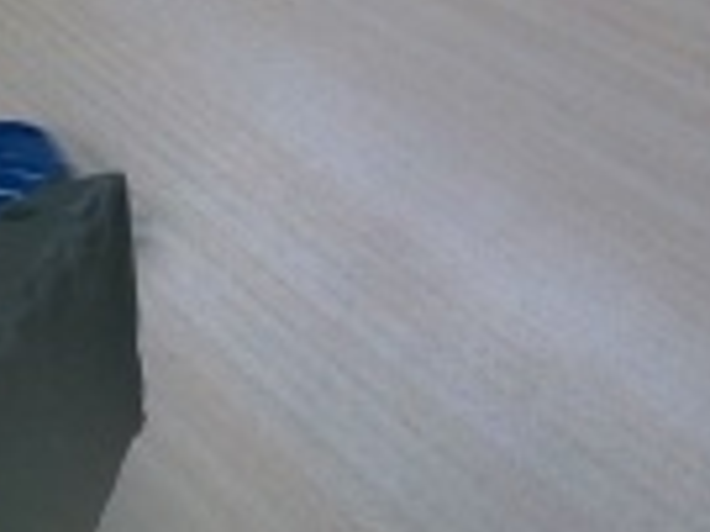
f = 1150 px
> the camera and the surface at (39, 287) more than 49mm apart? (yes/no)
Yes.
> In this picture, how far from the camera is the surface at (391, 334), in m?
0.139m.
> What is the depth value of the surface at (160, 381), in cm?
14.2cm.
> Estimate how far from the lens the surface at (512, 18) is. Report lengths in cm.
15.9cm.
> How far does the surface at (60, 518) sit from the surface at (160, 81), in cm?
9.2cm.
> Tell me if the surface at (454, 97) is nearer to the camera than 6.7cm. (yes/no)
No.
